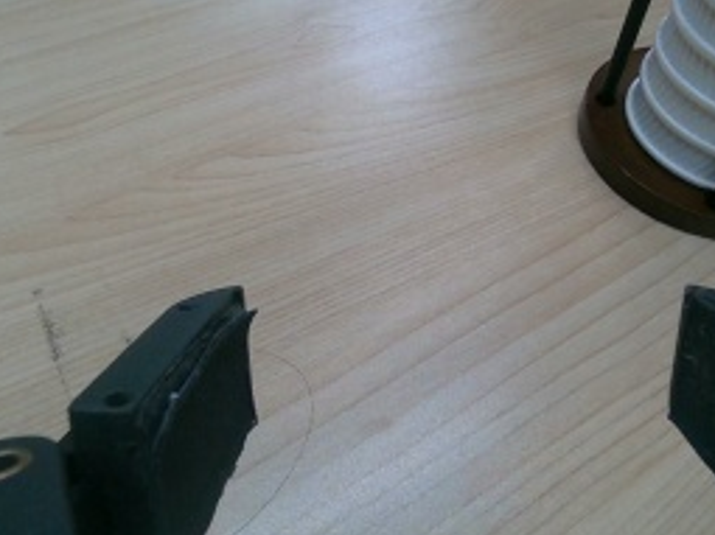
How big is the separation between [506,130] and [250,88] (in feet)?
0.36

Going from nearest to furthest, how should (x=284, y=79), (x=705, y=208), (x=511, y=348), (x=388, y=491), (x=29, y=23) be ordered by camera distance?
1. (x=388, y=491)
2. (x=511, y=348)
3. (x=705, y=208)
4. (x=284, y=79)
5. (x=29, y=23)

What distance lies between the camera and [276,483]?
169 mm

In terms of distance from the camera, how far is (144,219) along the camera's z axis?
8.78 inches

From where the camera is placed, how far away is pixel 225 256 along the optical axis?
21.4cm

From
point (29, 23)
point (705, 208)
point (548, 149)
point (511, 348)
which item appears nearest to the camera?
point (511, 348)

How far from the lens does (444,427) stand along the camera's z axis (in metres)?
0.18

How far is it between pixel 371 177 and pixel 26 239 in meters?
0.12

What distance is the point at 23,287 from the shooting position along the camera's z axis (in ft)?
0.68

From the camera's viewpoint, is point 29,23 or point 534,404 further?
point 29,23

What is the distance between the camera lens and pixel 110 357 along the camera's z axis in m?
0.19

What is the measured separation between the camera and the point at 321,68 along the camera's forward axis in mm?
274

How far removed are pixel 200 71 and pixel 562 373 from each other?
197 mm

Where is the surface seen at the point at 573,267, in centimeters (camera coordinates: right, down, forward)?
(7.7, 0.0, 21.2)

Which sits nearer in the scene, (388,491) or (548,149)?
(388,491)

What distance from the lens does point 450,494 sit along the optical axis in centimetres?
16.6

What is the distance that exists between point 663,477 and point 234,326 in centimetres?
14.2

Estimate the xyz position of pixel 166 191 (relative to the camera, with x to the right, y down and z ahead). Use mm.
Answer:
(-70, -28, 231)

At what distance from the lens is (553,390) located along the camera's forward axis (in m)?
0.18

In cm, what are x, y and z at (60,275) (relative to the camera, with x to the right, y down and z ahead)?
(-9.8, 0.3, 20.9)

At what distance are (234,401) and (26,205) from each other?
17.4 centimetres

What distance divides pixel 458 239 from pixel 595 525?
0.342 ft
